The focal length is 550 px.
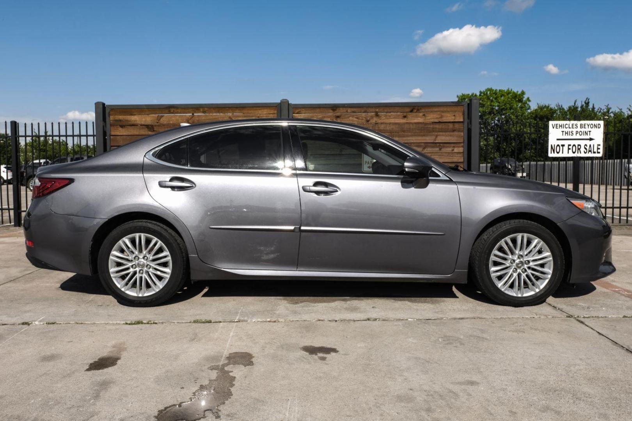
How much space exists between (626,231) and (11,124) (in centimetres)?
1149

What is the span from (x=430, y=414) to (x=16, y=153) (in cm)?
1010

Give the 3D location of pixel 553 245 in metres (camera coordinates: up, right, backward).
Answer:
(-0.29, 1.98, -4.61)

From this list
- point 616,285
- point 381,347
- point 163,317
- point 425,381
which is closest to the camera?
point 425,381

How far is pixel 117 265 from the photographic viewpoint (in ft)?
15.3

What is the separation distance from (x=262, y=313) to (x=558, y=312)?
2.43 metres

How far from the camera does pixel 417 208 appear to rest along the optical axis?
14.9 ft

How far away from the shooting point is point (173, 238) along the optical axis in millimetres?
4590

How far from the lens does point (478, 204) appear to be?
15.0ft

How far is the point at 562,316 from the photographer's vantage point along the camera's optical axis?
443 cm

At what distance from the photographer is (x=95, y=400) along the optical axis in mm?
2877

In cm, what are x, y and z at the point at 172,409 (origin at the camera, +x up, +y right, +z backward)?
(-100, -72, -277)

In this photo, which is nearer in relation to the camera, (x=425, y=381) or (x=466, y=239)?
(x=425, y=381)

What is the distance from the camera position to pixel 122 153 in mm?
4762

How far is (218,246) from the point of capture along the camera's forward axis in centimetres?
458

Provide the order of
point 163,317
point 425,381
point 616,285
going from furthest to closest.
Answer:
point 616,285, point 163,317, point 425,381

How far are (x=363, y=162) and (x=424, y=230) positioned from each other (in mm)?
763

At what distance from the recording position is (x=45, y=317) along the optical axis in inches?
173

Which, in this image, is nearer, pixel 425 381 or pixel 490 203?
pixel 425 381

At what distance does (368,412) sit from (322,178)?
2.23 meters

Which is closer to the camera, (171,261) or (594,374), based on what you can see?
(594,374)

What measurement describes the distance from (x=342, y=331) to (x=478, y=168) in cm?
544

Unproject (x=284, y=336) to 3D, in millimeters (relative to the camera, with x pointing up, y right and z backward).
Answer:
(-891, -218, -3898)
